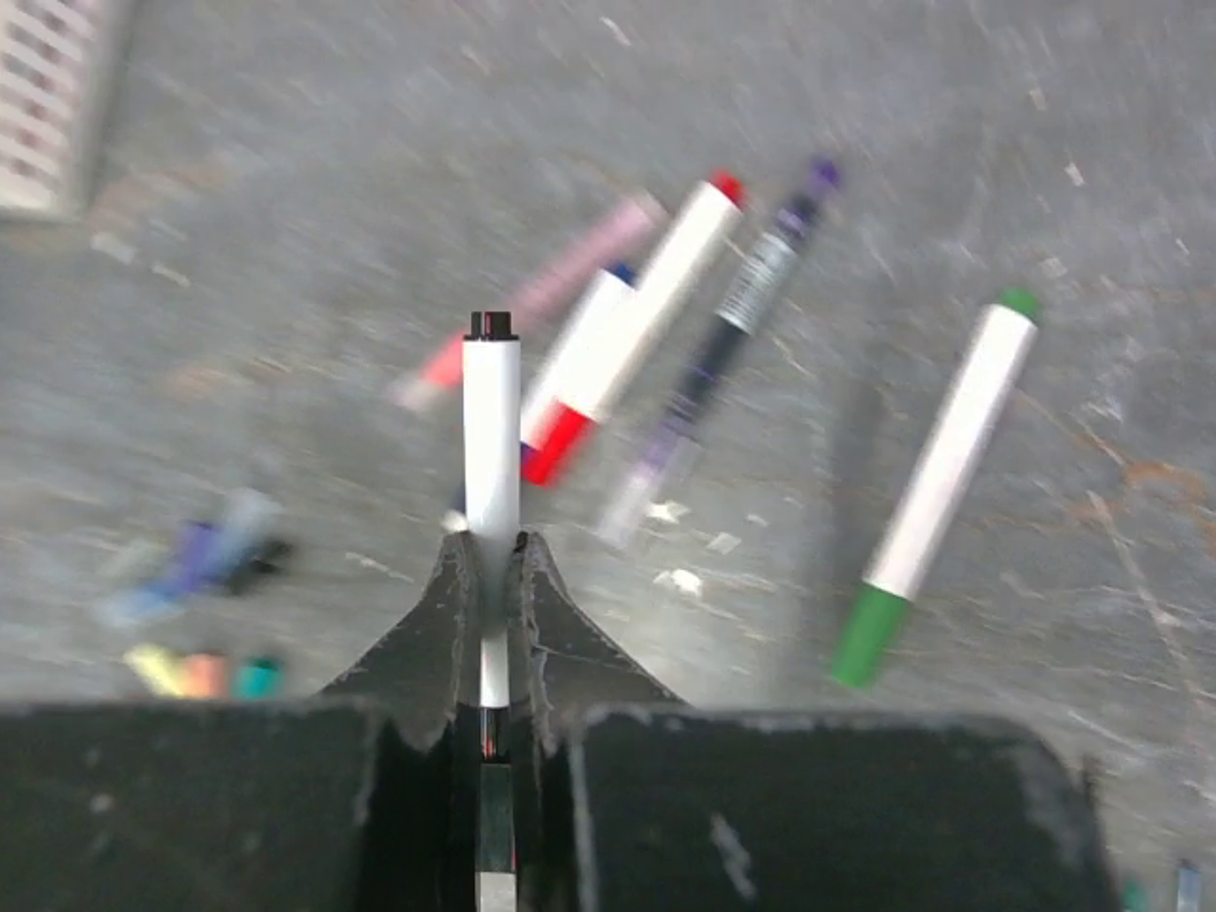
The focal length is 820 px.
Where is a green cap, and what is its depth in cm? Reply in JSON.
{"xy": [878, 607], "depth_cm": 24.2}
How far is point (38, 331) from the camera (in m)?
0.434
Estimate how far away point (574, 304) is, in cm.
29.9
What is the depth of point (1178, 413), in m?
0.218
